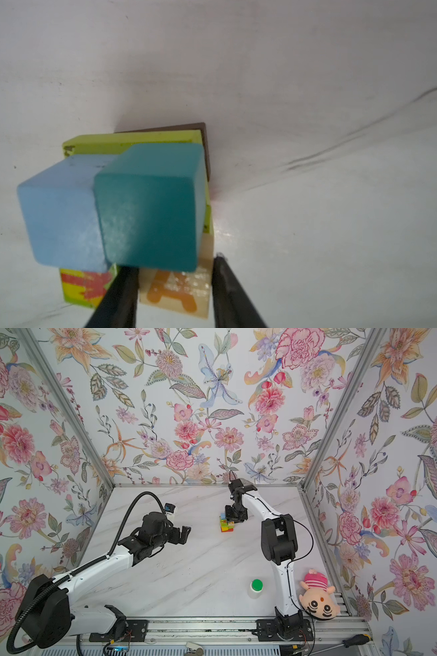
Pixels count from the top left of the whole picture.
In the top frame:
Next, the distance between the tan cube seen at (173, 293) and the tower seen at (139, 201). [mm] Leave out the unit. 50
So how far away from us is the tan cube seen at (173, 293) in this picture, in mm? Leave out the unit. 94
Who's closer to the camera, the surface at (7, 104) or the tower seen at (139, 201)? tower seen at (139, 201)
